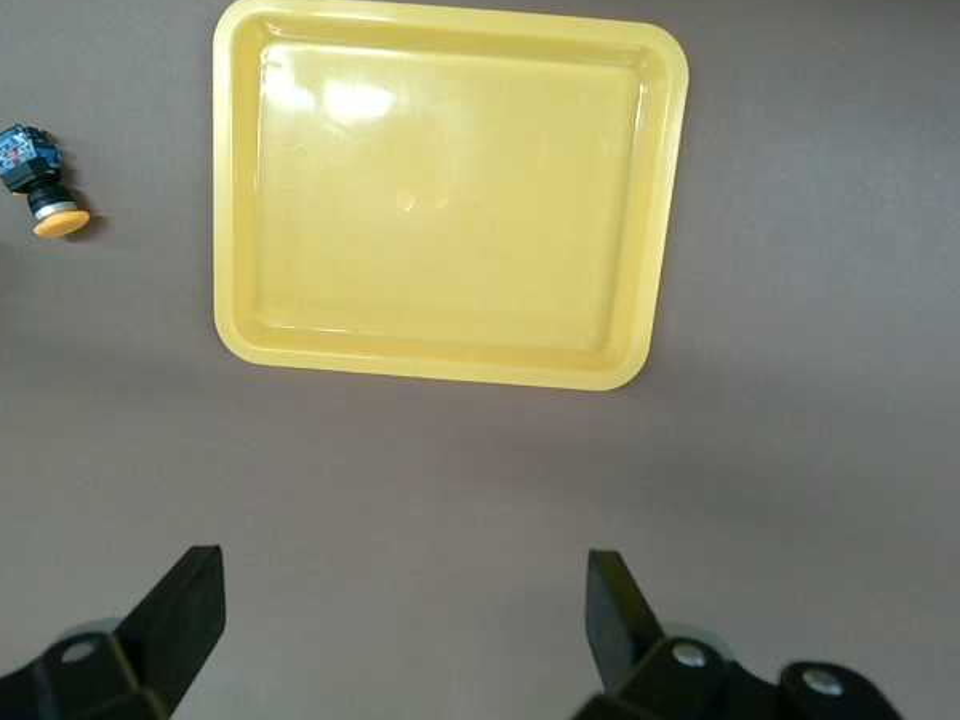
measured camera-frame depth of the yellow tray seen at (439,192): 47.3 centimeters
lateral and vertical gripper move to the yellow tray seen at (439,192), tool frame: right: 0.4 centimeters / up: 13.4 centimeters
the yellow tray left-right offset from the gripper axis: right: 0.4 centimeters
